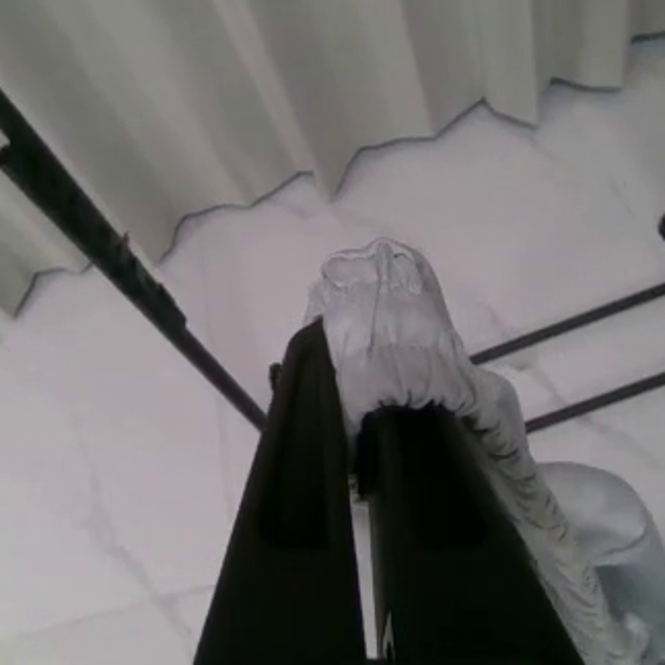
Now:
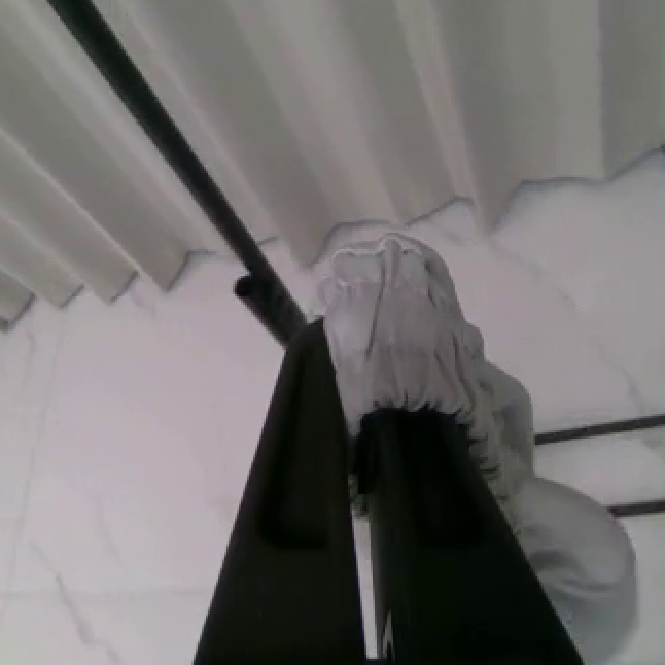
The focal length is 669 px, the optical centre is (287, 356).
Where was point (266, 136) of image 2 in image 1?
[88, 123]
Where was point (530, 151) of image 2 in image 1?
[358, 116]
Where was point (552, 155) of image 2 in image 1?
[381, 118]
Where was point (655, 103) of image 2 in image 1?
[464, 53]
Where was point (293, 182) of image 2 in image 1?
[127, 174]
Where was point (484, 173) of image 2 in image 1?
[317, 140]
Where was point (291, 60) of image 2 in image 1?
[98, 35]
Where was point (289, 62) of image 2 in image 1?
[96, 38]
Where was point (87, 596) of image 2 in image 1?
out of view
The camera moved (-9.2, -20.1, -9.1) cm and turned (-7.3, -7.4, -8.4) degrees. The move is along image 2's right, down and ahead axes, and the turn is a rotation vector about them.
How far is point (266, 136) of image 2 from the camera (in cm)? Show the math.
In image 1: (88, 123)
Lens distortion: small
With the camera's turn undone = (88, 123) rotated by (7.3, 7.4, 8.4) degrees = (213, 9)
Parallax in y = 9 - 136 = -127 px
Pixels from centre = 9 - 356 = -347 px
Depth = (focal length * move down - pixels from centre * move ahead) / parallax = (669 * (-20.1) - (-347) * (-9.1)) / (-127) = (-13446.9 - 3157.7) / (-127) = -16604.6 / (-127) = 130.7 cm
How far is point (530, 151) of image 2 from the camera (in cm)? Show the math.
In image 1: (358, 116)
Lens distortion: small
With the camera's turn undone = (358, 116) rotated by (7.3, 7.4, 8.4) degrees = (498, 28)
Parallax in y = 28 - 151 = -123 px
Pixels from centre = 28 - 356 = -328 px
Depth = (focal length * move down - pixels from centre * move ahead) / parallax = (669 * (-20.1) - (-328) * (-9.1)) / (-123) = (-13446.9 - 2984.8) / (-123) = -16431.7 / (-123) = 133.6 cm
